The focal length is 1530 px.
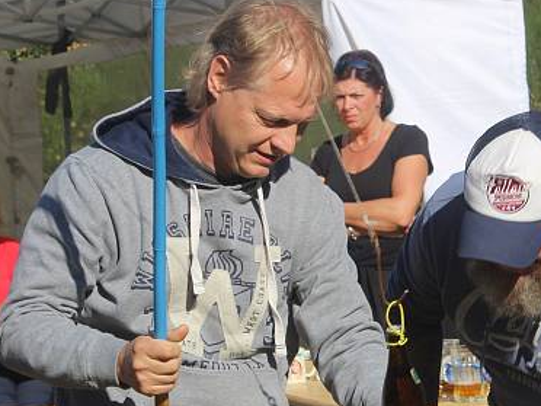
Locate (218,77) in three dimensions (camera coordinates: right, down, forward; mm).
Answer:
(-96, -234, 2892)

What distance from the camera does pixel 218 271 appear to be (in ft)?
9.61

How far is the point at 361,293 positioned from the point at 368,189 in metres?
3.30

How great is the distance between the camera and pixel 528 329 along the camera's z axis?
2.82m

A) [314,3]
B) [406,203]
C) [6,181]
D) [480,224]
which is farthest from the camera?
[6,181]

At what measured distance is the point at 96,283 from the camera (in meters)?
2.89

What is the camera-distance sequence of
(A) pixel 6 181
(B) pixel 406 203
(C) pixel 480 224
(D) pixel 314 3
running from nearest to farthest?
1. (C) pixel 480 224
2. (B) pixel 406 203
3. (D) pixel 314 3
4. (A) pixel 6 181

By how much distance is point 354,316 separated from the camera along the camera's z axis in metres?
3.14

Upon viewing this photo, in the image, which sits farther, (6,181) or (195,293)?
(6,181)

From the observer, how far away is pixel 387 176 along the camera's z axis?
6497 mm

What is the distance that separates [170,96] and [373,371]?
680 millimetres

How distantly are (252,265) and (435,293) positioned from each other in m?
0.40

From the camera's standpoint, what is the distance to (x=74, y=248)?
284 centimetres

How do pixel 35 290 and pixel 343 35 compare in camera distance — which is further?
pixel 343 35

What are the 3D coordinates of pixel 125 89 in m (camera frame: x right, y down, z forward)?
(-1.01, -0.80, 10.89)

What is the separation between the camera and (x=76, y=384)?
8.86 feet

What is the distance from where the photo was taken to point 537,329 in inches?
110

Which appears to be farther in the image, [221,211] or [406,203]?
[406,203]

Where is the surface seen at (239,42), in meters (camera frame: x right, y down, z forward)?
(-0.06, -0.30, 2.86)

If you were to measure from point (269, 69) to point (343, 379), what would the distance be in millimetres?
650

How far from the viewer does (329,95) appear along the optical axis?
2.97 m

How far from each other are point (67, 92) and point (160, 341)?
8.69 metres

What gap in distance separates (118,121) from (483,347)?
2.73 feet
